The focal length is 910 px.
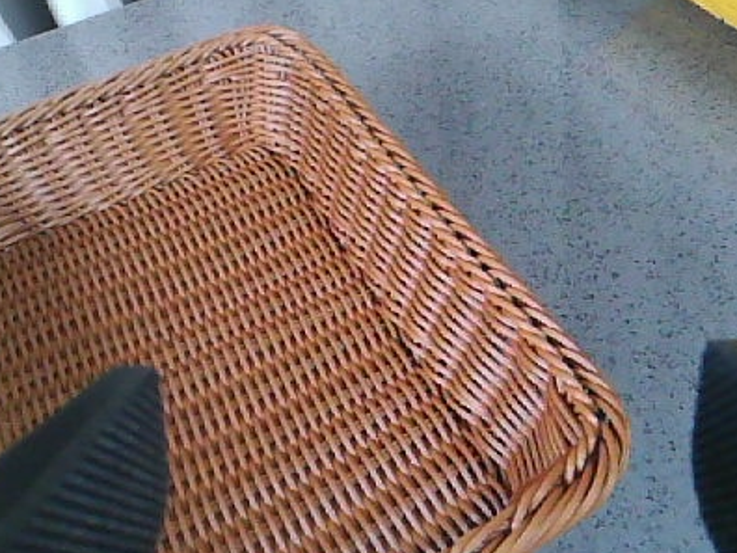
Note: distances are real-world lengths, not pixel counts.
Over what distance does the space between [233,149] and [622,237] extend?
0.22 m

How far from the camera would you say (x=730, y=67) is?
510 millimetres

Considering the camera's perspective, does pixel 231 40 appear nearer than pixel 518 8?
Yes

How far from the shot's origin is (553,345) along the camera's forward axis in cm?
32.3

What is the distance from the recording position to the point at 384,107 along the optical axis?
0.55 m

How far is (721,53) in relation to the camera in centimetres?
52.1

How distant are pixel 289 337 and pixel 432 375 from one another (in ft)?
0.24

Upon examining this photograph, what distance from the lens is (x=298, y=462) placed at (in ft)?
1.22

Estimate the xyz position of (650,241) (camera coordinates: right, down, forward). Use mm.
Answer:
(136, -17, 433)

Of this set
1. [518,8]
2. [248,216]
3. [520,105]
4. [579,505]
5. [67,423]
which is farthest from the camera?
[518,8]

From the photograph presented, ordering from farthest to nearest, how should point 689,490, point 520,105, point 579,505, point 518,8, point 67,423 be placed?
1. point 518,8
2. point 520,105
3. point 689,490
4. point 579,505
5. point 67,423

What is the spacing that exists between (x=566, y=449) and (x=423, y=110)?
10.97 inches

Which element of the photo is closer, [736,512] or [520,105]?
[736,512]

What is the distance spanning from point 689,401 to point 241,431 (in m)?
0.18

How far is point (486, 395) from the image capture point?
357 millimetres

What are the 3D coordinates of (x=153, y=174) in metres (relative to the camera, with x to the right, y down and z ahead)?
(-0.117, -0.056, 0.509)

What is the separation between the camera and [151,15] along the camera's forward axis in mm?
671

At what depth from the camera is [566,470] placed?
0.956 ft

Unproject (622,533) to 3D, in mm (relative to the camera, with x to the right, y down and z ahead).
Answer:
(93, 94, 341)

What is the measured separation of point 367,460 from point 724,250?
19.4 cm

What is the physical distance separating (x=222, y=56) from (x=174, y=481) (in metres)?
0.23

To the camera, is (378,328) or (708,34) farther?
(708,34)

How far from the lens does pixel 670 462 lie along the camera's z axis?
0.36 metres
